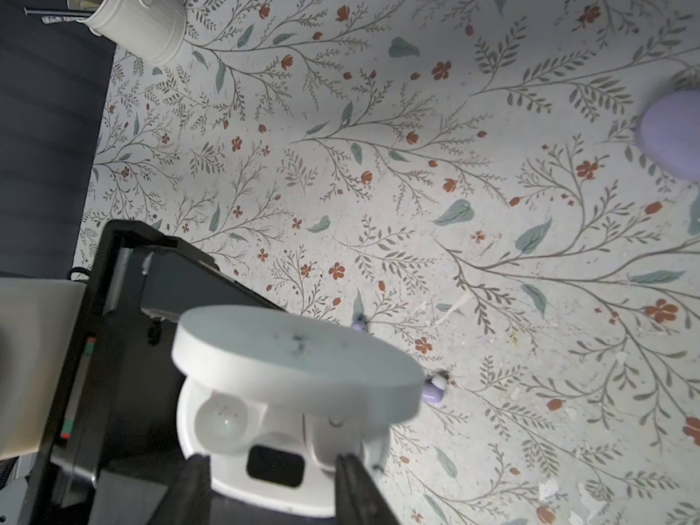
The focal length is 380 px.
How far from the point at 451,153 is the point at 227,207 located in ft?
0.84

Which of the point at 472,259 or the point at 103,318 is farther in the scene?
the point at 472,259

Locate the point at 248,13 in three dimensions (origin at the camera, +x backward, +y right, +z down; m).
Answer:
(-0.458, -0.128, -0.288)

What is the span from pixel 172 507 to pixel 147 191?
0.53m

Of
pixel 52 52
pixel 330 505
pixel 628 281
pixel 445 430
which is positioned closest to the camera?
pixel 330 505

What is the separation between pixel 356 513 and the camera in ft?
0.25

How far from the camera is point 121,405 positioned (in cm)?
11.0

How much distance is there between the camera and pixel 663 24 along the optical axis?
32.7 centimetres

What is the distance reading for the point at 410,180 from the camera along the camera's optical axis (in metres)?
0.38

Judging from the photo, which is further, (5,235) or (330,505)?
(5,235)

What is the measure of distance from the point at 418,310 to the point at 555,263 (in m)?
0.11

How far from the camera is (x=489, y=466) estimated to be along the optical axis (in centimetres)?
35.1

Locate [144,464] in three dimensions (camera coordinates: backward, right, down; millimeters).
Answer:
(-111, -64, 59)

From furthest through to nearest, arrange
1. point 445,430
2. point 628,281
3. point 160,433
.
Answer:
point 445,430, point 628,281, point 160,433

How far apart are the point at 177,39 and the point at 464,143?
1.316 ft

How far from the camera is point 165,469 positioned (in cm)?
11.0

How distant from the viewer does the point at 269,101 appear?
443 millimetres

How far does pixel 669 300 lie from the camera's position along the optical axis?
31.9cm

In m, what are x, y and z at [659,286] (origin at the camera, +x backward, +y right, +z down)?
(-0.321, 0.212, 0.016)

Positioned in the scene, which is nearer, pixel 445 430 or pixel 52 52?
pixel 445 430

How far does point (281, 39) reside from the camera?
1.442ft

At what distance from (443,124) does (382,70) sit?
8.3 cm

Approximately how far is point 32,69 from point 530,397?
72.5 cm
